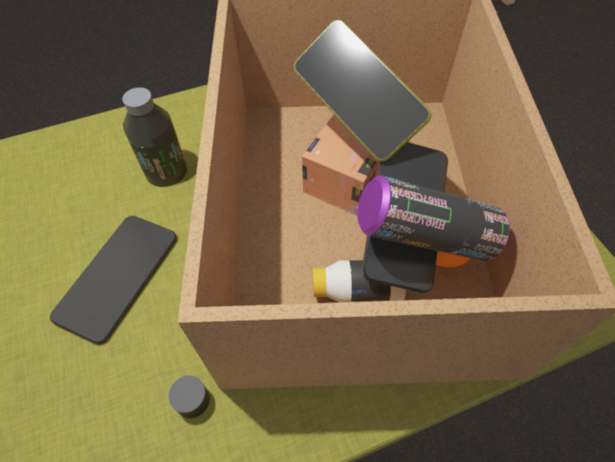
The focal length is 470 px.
camera depth of the phone near (361,91) (metres): 0.474
depth of the cap near (189,396) (metres): 0.429
distance camera to the surface at (51,403) (metres): 0.452
which farther the surface at (585,328) vs the surface at (18,404): surface at (18,404)
closest to lens, the surface at (368,2) or the bottle near (351,284): bottle near (351,284)
the surface at (280,262) distance to camera (metres): 0.531
distance camera to the surface at (510,257) (metres): 0.463
